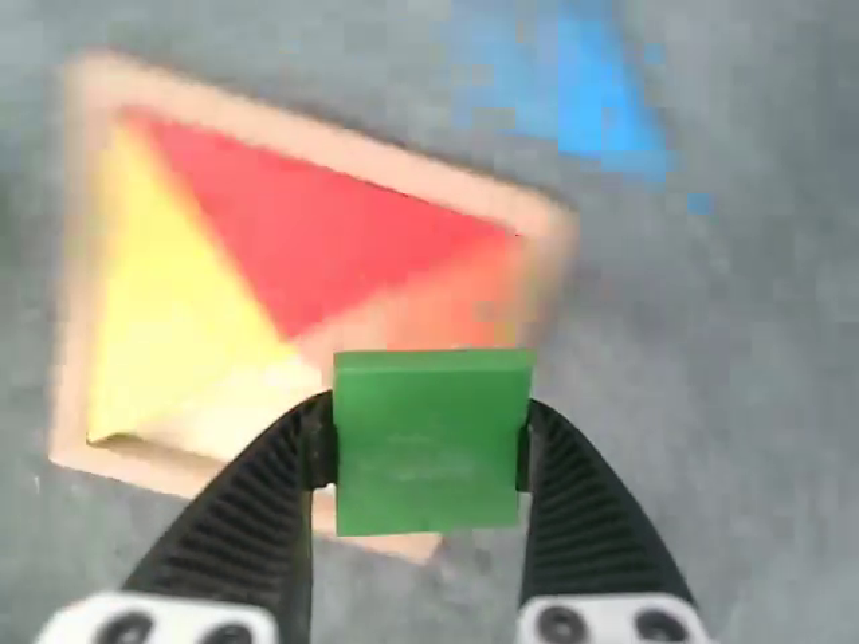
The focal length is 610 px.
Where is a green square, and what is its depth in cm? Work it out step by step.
Pixel: (427, 403)
Endpoints: (432, 350), (436, 531)
Apparent size = sqrt((436 - 432)^2 + (531 - 350)^2) = 181 px
True size ≈ 3.9 cm
Depth = focal length * true size / apparent size = 610 * 3.9 / 181 = 13.1 cm
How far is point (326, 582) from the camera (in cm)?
22.2
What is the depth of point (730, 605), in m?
0.232
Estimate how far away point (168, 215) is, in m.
0.165
